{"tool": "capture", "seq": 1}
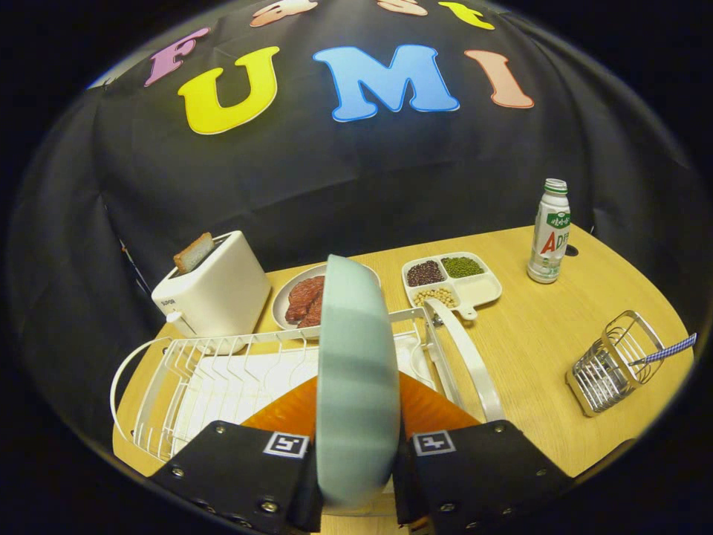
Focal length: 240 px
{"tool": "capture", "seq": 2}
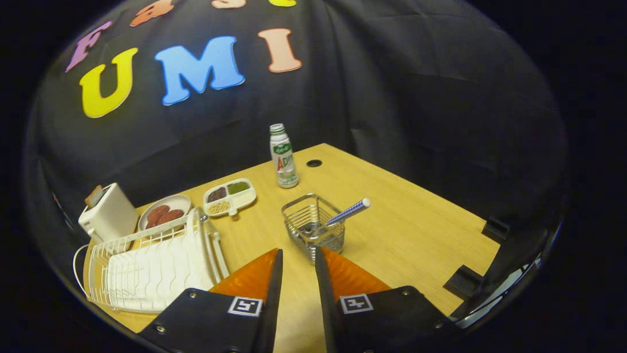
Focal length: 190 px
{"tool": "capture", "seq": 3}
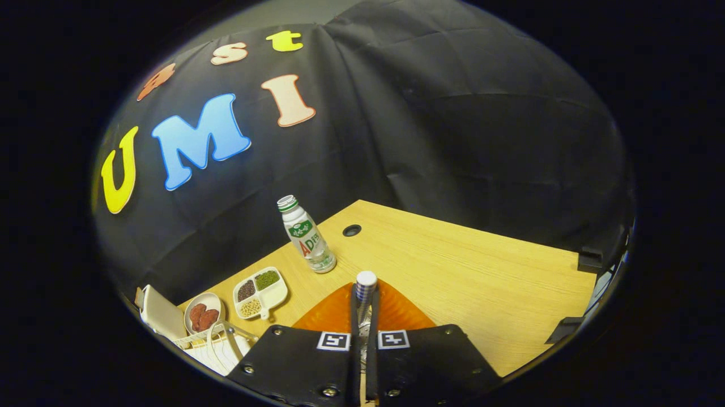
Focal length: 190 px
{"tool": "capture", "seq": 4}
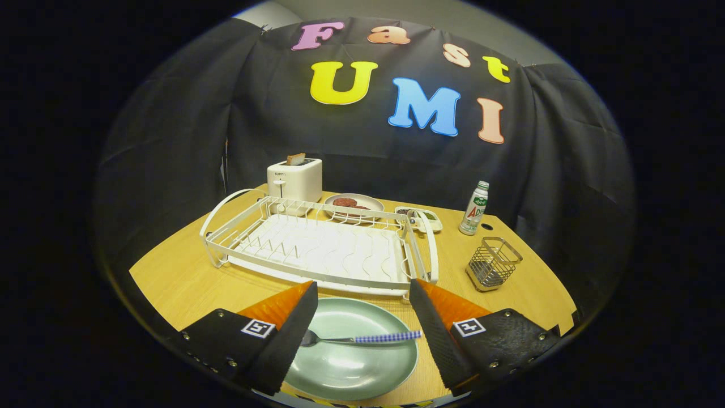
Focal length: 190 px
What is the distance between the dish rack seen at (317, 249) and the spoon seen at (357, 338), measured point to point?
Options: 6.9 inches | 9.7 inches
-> 9.7 inches
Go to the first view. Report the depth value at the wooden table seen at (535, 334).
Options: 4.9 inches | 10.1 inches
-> 10.1 inches
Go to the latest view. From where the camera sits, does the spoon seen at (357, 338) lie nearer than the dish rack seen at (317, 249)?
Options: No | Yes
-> Yes
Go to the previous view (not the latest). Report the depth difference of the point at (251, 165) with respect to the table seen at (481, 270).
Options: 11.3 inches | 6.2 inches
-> 11.3 inches
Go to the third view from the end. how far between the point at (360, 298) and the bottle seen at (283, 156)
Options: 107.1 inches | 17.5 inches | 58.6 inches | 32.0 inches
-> 17.5 inches
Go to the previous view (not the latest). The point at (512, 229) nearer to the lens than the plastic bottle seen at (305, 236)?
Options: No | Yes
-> No
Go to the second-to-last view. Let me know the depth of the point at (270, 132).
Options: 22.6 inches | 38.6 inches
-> 22.6 inches
